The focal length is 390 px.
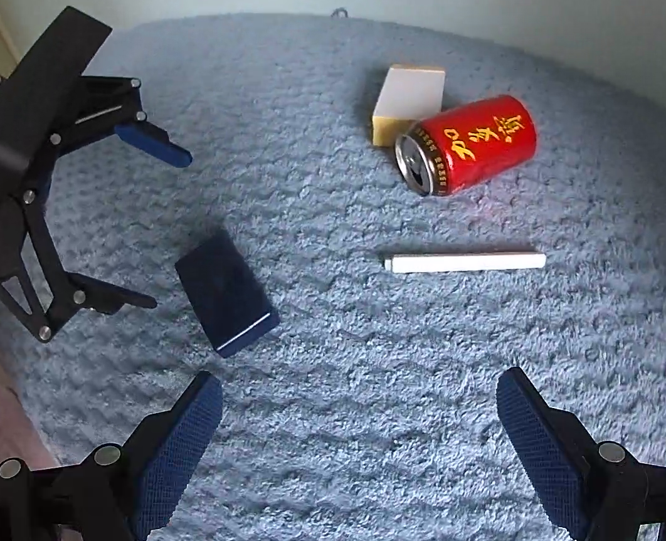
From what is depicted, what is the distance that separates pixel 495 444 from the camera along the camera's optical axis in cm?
18.3

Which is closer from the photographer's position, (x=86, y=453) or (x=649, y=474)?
(x=649, y=474)

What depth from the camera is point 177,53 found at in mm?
525

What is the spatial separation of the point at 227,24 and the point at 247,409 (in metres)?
0.629

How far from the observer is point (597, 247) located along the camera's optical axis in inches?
9.17

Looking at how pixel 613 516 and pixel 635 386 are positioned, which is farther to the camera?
pixel 635 386

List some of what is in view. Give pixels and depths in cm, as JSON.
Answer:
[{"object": "white marker", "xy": [467, 261], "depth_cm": 24.2}, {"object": "red can", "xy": [470, 142], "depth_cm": 24.4}, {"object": "dark blue flat box", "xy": [227, 300], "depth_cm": 24.3}]

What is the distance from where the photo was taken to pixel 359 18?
1.574 ft

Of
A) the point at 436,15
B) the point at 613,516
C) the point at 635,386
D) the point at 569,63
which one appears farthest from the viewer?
the point at 436,15

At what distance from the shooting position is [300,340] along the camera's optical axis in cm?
23.7

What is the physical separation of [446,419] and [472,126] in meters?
0.195

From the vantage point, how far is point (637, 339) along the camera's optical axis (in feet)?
0.630

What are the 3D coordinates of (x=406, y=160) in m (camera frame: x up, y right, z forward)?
(0.082, 0.054, 0.273)

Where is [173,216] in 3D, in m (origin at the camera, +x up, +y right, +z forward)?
(0.047, -0.141, 0.317)

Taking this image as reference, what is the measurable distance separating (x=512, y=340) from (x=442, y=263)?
68 millimetres

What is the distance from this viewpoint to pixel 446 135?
242mm

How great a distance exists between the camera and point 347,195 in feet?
0.965

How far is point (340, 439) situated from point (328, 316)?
77 millimetres
